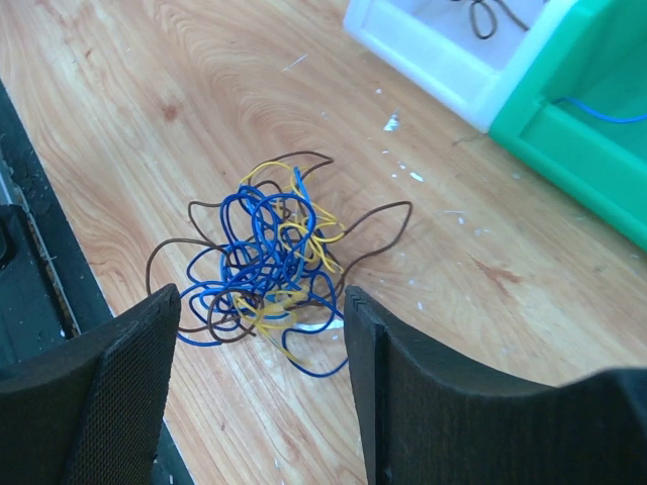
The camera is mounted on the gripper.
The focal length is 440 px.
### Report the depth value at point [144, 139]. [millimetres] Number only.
331

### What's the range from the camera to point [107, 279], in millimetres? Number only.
295

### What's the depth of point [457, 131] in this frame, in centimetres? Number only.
27.6

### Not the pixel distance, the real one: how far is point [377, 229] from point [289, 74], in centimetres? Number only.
14.2

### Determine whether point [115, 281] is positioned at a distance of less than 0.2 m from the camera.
No.

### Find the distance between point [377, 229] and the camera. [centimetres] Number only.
26.5

